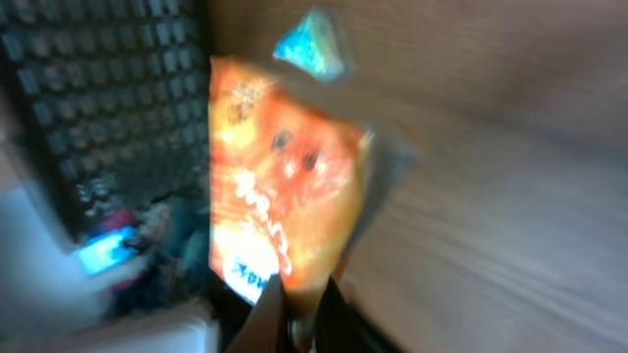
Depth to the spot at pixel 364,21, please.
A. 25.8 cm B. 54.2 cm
A
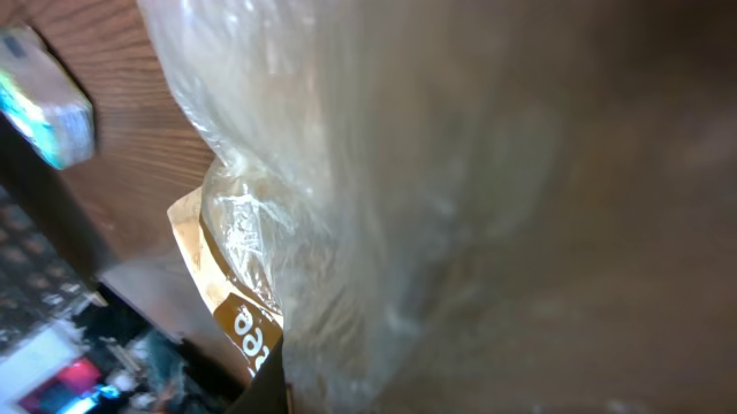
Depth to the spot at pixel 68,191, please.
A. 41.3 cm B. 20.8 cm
A
